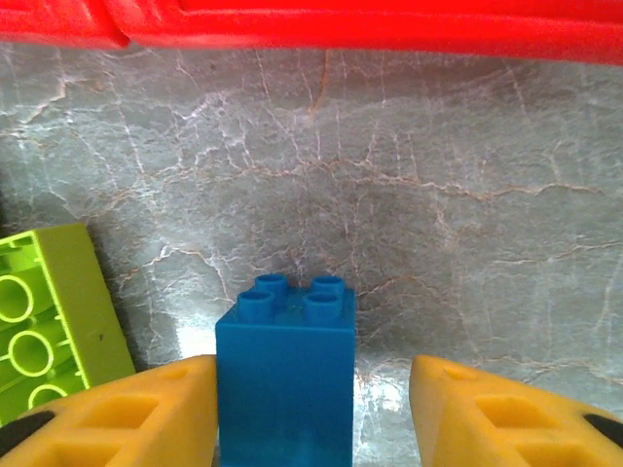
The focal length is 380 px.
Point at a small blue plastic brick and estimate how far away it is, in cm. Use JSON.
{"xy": [284, 338], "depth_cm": 8.4}
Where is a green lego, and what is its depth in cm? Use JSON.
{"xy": [63, 347], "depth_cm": 10.4}
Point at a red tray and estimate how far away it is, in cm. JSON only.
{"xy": [74, 23], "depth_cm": 7.8}
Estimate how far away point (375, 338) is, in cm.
11.5
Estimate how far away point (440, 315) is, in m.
0.112
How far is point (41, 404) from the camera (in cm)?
10.7
